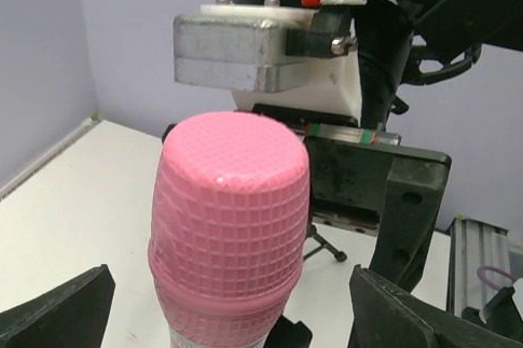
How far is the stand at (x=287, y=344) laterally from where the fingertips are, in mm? Right: 26 millimetres.
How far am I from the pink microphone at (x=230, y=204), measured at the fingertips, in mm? Approx. 59 millimetres.
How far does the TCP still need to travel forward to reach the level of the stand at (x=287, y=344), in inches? Approx. 0.5 inches.
